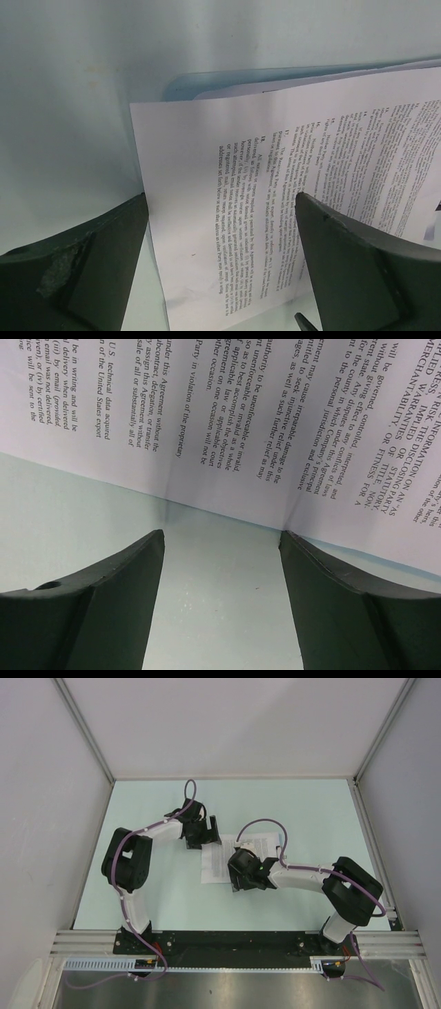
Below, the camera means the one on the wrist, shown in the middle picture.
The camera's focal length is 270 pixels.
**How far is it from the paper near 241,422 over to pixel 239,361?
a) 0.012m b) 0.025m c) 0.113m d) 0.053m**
b

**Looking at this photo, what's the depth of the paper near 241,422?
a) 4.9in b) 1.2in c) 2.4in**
a

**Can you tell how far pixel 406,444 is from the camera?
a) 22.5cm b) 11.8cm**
b

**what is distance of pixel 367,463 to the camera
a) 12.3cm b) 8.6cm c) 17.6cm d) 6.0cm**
a

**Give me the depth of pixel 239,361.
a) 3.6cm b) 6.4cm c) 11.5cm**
c

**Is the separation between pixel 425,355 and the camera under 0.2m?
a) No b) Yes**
b

